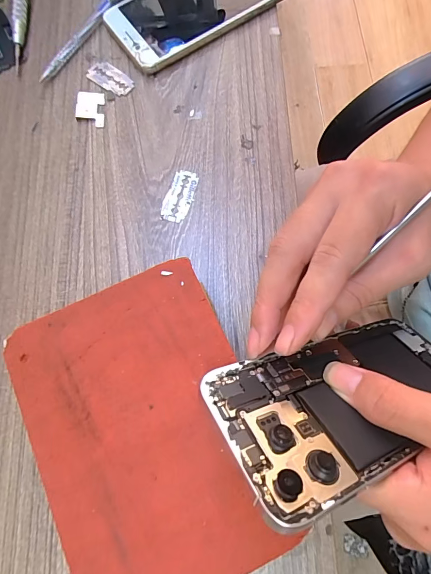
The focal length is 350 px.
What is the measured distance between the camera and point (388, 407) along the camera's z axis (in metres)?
0.155

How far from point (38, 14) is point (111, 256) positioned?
25.6cm

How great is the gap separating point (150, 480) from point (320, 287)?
129 mm

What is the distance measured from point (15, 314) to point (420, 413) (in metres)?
0.253

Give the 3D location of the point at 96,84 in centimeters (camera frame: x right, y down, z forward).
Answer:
(-9.9, -17.0, 30.0)

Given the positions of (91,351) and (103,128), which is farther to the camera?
(103,128)

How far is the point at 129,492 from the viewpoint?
0.585ft

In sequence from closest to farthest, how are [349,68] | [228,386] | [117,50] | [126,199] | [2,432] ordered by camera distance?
1. [228,386]
2. [2,432]
3. [126,199]
4. [117,50]
5. [349,68]

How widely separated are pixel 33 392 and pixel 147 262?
0.108 metres

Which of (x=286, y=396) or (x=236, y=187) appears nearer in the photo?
(x=286, y=396)

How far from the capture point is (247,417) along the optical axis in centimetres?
16.1

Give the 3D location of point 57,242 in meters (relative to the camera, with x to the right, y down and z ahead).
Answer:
(-0.116, -0.033, 0.264)

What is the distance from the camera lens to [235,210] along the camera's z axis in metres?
0.260

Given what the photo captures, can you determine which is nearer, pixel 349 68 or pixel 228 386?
pixel 228 386

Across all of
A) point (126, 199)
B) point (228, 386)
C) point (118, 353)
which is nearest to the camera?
point (228, 386)

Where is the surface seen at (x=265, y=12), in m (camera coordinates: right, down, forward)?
(0.044, -0.241, 0.305)

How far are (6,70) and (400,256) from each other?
35.0 centimetres

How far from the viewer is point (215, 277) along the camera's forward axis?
0.811ft

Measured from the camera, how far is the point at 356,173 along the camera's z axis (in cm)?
18.2

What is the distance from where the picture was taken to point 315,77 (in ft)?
3.849

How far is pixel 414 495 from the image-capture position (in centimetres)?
14.3

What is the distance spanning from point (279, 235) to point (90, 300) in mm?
113

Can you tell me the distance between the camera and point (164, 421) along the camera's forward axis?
18.6cm
